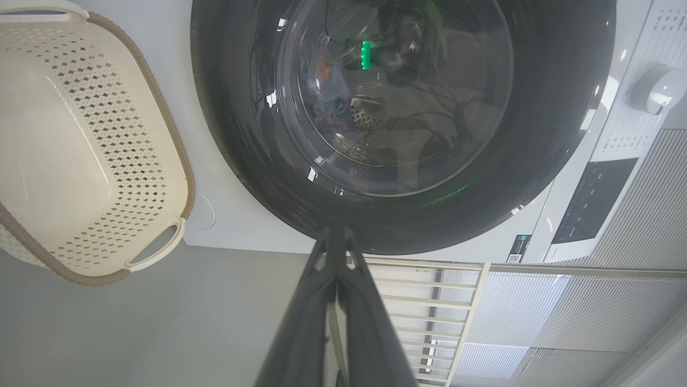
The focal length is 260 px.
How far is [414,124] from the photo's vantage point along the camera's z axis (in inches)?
14.22

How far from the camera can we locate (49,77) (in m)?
0.33

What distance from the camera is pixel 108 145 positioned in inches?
15.76

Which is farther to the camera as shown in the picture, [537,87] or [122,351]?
[122,351]

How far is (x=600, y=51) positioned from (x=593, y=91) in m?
0.04

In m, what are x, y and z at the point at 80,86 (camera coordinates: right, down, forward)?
(-0.366, -0.140, 0.353)

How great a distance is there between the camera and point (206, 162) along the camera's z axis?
43.0cm

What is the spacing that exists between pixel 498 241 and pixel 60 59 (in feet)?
2.18

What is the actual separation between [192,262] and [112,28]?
0.46 metres

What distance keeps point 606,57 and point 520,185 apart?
0.495 feet

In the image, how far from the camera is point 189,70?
0.35 metres

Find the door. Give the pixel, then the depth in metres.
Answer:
[536,140], 0.298 metres

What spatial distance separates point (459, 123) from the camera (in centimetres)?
33.6

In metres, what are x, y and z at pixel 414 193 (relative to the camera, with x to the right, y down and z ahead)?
(0.102, 0.010, 0.377)

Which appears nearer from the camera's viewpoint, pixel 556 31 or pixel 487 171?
pixel 556 31

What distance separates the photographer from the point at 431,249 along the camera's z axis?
39.2 cm

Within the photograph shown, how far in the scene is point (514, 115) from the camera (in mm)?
304

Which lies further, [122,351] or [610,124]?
[122,351]
